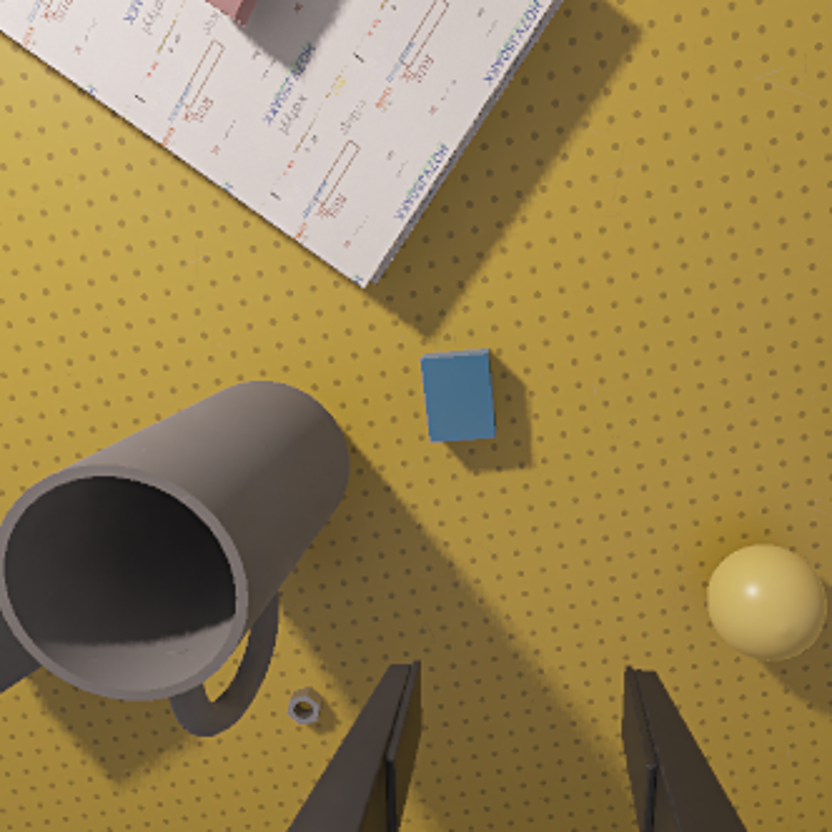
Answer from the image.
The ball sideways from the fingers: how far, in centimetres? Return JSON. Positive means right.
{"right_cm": 8.5}
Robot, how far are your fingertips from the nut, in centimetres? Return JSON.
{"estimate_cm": 20.4}
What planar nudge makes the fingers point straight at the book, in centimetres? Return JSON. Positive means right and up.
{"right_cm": -6.6, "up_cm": 15.4}
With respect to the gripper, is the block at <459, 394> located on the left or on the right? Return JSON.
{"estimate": "left"}
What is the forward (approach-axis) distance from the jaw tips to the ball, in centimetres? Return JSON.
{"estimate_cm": 10.9}
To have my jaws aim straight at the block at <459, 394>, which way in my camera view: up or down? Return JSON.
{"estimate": "up"}
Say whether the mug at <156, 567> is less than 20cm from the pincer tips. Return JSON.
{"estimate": true}
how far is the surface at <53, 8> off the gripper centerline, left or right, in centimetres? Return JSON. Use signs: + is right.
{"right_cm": -15.1}
